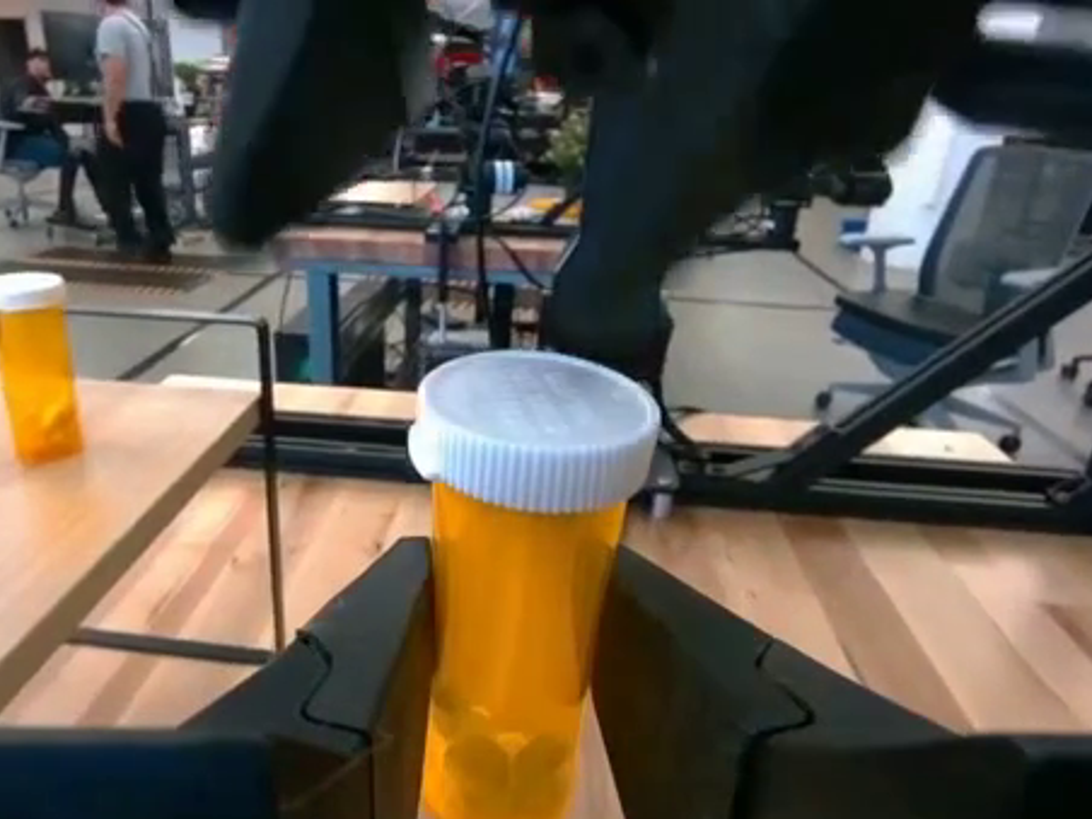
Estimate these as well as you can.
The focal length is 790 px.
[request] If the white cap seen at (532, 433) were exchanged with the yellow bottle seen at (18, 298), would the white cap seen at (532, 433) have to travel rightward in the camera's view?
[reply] no
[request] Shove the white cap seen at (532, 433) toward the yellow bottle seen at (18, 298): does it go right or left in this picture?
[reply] left
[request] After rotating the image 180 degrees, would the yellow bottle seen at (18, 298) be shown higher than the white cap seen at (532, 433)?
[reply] no
